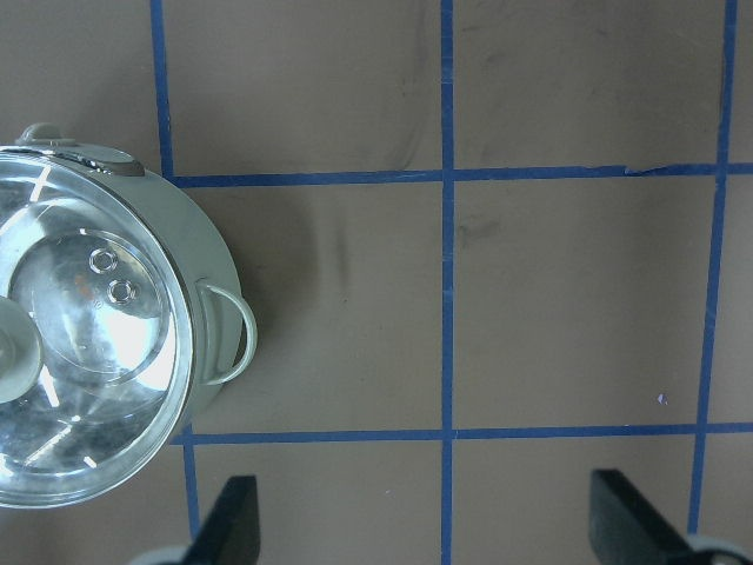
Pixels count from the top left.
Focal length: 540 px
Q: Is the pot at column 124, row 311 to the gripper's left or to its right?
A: left
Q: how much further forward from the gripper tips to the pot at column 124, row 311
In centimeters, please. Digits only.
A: 27.5
